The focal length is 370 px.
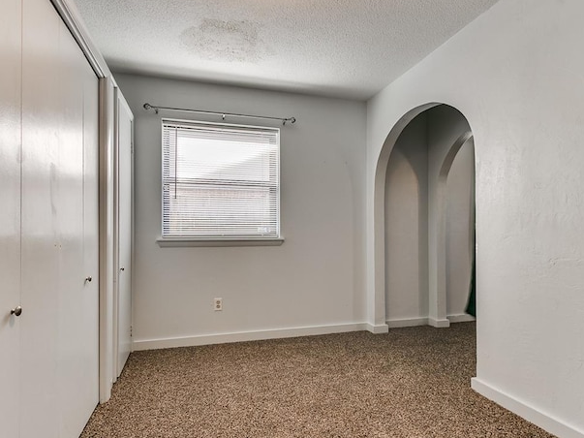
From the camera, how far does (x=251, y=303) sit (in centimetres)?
352

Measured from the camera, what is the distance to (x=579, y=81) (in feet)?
5.78

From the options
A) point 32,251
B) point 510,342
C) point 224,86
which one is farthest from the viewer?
point 224,86

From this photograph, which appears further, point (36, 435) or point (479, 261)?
point (479, 261)

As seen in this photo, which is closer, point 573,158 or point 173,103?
point 573,158

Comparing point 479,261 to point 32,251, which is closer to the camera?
point 32,251

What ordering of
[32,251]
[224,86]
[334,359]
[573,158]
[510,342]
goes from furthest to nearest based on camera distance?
[224,86]
[334,359]
[510,342]
[573,158]
[32,251]

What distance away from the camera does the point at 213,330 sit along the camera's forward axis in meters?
3.42

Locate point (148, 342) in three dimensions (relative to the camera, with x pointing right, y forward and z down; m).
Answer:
(-1.24, 3.23, 1.07)

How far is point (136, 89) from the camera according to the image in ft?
10.8

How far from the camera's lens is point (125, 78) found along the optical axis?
3258 mm

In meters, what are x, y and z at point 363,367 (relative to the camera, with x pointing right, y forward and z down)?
(0.54, 2.79, 1.12)

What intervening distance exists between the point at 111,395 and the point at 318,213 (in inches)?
90.1

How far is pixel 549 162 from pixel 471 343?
2024 mm

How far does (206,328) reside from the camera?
11.2ft

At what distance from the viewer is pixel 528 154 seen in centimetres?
203

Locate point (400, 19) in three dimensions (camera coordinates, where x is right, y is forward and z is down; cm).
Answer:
(70, 241, -128)

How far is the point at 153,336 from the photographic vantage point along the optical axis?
3.27 meters

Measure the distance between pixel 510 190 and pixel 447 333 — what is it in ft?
6.65

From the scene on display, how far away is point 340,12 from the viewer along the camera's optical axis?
2321 millimetres

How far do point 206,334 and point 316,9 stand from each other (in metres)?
2.74

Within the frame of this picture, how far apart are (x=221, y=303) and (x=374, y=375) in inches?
59.5

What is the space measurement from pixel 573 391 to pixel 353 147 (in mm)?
2690
